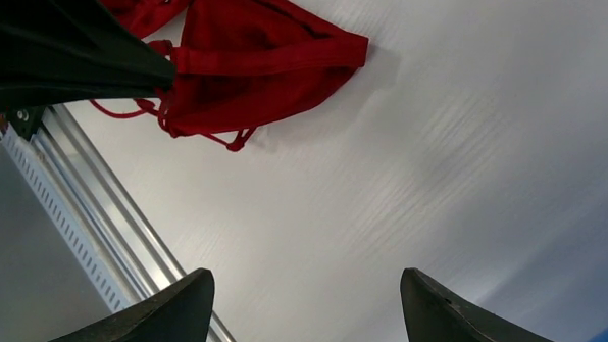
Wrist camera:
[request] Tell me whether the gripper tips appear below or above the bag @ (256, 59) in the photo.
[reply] Below.
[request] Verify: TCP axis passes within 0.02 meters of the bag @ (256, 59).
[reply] No.
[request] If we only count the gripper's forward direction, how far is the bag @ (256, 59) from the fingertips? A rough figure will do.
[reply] 19 centimeters forward.
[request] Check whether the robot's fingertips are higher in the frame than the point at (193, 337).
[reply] Yes.
